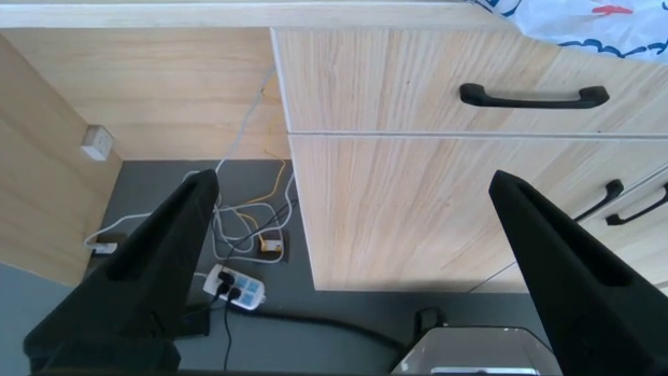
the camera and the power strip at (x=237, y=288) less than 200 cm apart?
Yes
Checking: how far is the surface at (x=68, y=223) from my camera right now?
96.5 cm, roughly.
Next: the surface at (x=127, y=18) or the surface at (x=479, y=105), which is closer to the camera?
Should be the surface at (x=127, y=18).
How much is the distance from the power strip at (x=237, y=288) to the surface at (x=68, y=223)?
Approximately 49.3 cm.
